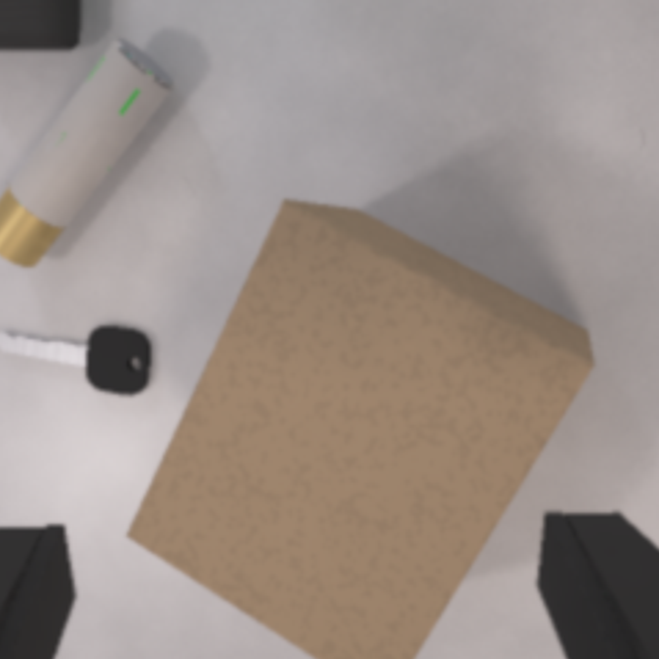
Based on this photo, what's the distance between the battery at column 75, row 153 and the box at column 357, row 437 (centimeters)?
Best guess: 11.4 cm.
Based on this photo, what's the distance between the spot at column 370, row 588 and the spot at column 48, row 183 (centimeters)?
Best guess: 13.5 cm.
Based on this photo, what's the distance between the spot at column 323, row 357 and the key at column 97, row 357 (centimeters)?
Best guess: 10.2 cm.
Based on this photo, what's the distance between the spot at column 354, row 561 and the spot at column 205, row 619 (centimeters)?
Best guess: 9.8 cm.
